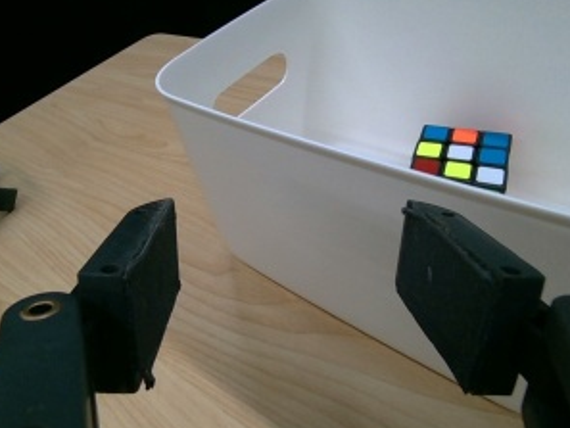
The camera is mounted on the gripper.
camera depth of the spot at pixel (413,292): 0.10 m.
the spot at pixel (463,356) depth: 0.08 m.
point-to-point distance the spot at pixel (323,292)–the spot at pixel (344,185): 0.10 m.
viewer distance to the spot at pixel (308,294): 0.27 m.
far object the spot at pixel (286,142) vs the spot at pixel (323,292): The spot at pixel (323,292).
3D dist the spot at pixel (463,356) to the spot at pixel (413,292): 0.02 m.
